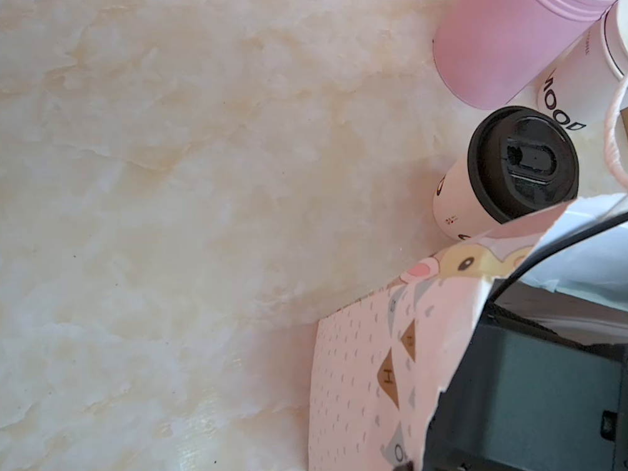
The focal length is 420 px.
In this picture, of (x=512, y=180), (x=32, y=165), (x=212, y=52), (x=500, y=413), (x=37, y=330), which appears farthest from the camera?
(x=212, y=52)

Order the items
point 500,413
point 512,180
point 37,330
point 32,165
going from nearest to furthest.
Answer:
point 500,413 < point 512,180 < point 37,330 < point 32,165

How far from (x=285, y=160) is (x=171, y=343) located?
160 millimetres

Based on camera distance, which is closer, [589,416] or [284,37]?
[589,416]

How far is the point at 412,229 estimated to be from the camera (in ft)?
1.236

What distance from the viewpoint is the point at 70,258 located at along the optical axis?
1.129ft

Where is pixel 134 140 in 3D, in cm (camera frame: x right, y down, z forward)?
(-13.1, -6.7, 36.6)

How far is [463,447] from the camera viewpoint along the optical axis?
0.112 metres

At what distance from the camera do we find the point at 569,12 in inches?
10.78

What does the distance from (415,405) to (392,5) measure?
16.20 inches

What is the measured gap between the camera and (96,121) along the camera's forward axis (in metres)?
0.366

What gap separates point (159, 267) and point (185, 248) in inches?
0.87

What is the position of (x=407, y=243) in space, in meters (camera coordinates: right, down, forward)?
(0.087, 0.007, 0.374)

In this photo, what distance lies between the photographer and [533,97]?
422 mm

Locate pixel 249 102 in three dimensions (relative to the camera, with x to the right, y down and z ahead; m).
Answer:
(-0.049, -0.106, 0.383)

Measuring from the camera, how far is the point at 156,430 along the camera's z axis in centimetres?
32.6

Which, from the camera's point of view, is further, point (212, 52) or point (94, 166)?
point (212, 52)

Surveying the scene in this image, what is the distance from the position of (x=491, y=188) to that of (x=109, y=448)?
308 mm

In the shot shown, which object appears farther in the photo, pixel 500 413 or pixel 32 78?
pixel 32 78

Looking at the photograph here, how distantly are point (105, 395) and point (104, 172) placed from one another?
0.150 meters

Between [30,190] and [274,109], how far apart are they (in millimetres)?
180

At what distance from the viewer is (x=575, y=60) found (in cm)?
35.1

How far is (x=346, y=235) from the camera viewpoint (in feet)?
1.211
